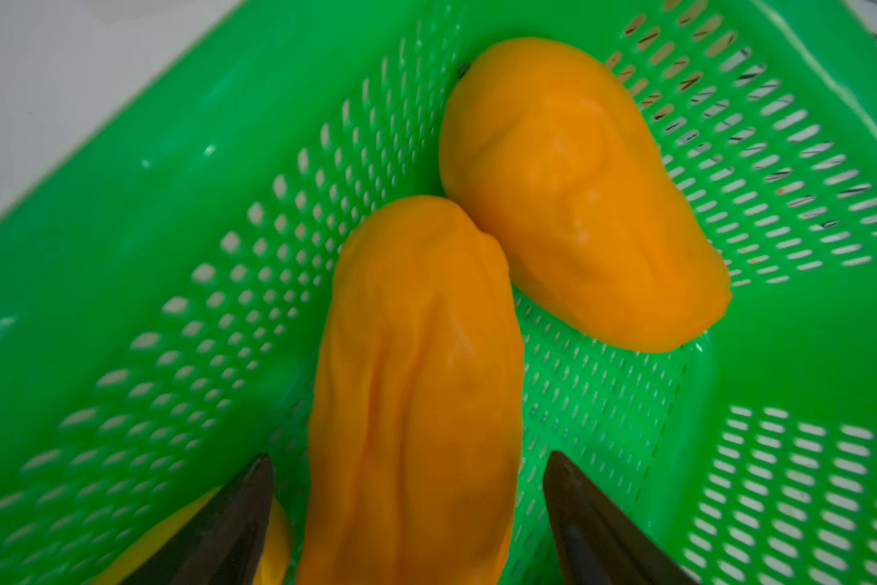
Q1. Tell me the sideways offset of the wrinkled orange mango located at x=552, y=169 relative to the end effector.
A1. Best guess: 4.5 cm right.

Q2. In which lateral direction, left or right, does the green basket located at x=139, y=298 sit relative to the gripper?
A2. Pretty sure it's left.

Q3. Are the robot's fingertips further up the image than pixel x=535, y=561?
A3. Yes.

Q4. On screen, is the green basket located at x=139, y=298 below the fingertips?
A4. No.

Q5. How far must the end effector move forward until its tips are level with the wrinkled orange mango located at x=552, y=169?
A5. Around 4.8 cm to go.

